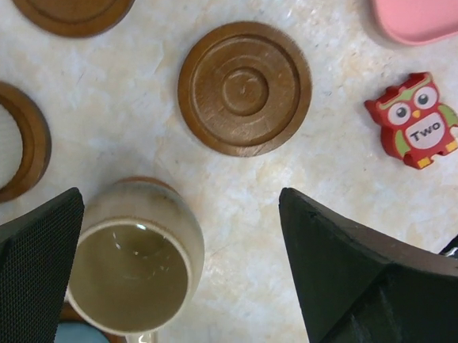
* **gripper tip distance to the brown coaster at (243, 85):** 16 cm
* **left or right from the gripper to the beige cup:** left
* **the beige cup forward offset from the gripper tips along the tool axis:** 5 cm
